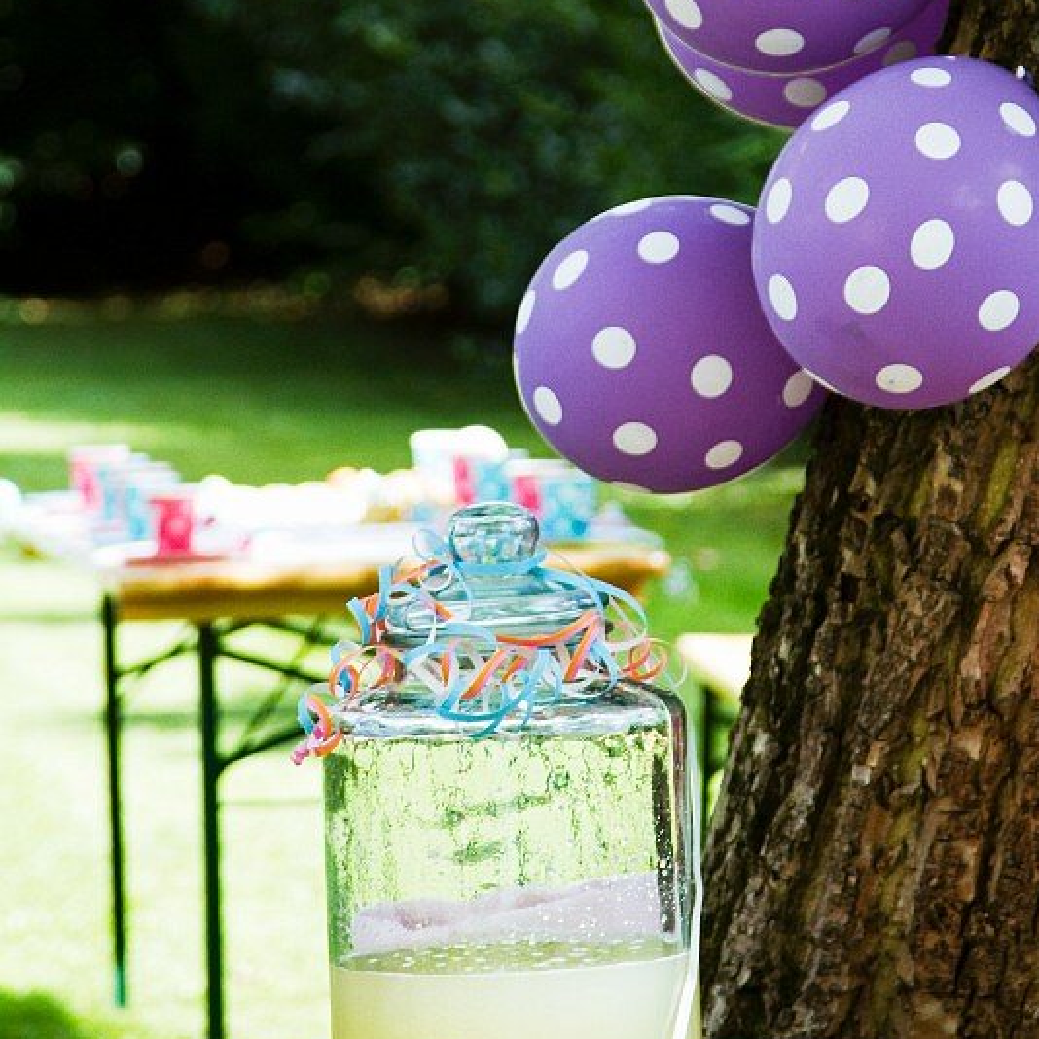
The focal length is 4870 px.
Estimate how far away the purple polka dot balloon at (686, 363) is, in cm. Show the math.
Endpoints: (517, 390), (822, 390)
True size ≈ 23.7 cm
Size in pixels = 822 − 517 = 305 px
Distance = focal length × true size ÷ size in pixels = 4870 × 23.7 ÷ 305 = 378.4 cm
